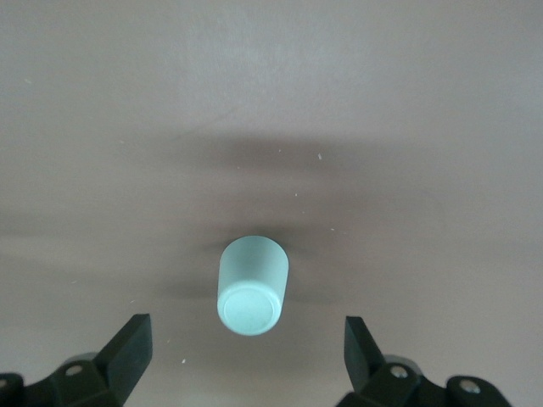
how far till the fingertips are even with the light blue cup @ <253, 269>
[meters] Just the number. 0.132
